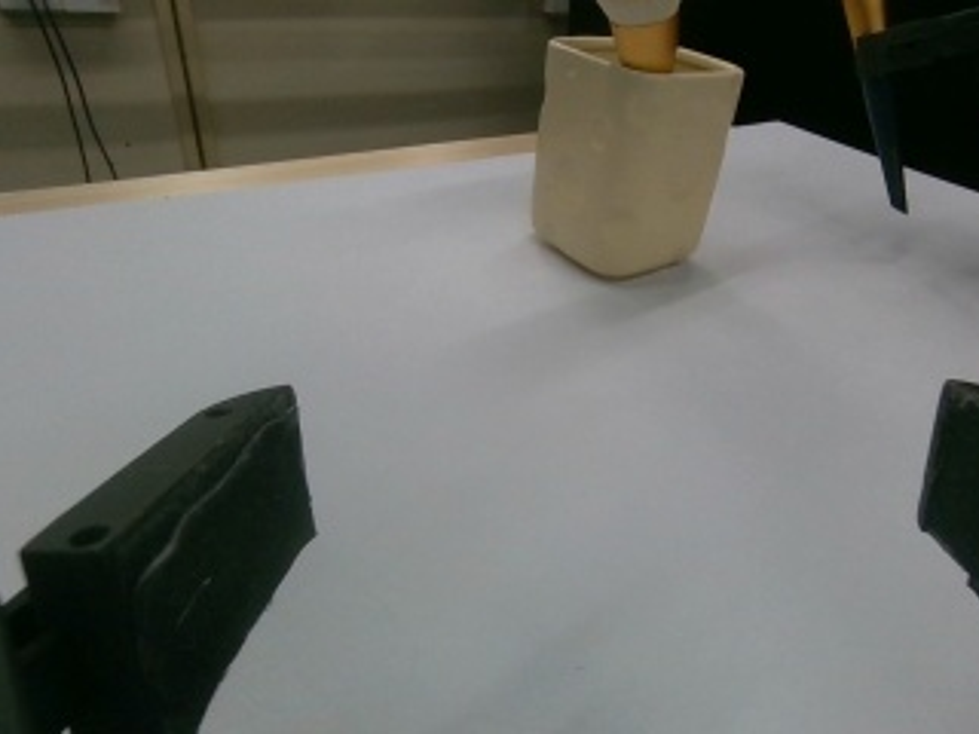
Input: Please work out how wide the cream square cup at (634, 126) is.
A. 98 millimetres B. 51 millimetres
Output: A
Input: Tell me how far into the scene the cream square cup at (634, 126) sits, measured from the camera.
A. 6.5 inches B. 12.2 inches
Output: B
